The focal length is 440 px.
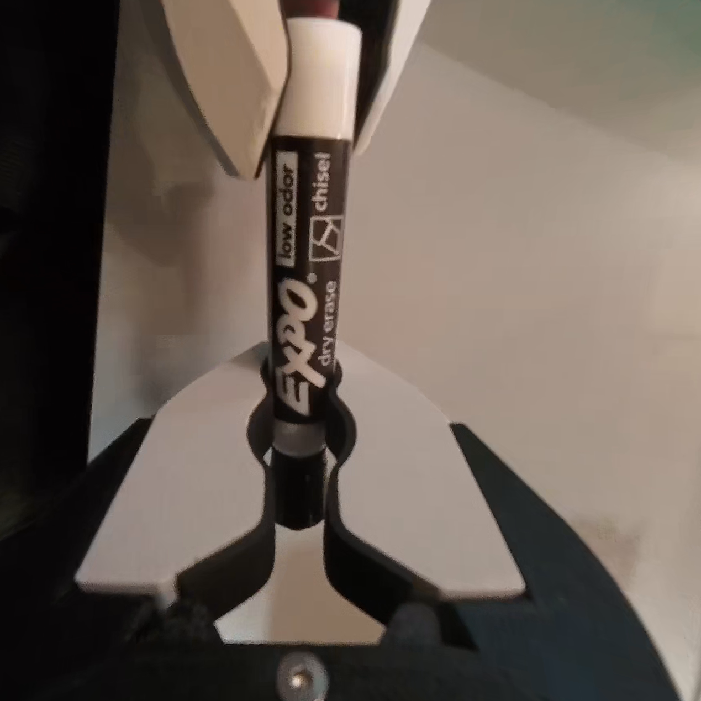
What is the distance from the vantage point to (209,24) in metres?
0.070

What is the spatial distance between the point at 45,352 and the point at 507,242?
9.36 inches

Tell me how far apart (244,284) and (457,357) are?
0.116 metres

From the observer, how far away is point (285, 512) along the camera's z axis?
0.120 meters

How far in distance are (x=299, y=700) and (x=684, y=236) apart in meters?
0.359

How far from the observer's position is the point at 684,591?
393mm

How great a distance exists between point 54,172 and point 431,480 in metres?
0.238

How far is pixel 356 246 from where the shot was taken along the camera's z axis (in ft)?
0.633

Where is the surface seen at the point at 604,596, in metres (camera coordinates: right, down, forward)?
(0.036, 0.036, 0.067)

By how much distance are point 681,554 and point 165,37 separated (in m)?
0.475

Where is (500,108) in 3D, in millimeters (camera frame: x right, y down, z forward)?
(67, -111, 223)

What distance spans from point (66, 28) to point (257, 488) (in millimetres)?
235

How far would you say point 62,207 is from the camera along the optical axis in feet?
0.715

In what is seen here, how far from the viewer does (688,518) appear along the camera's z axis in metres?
0.376

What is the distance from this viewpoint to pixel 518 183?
0.773 feet

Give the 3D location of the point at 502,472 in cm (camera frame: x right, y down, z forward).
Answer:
(2.8, 2.4, 8.7)

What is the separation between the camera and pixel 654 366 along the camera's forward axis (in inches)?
12.61

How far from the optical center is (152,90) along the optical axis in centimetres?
14.6
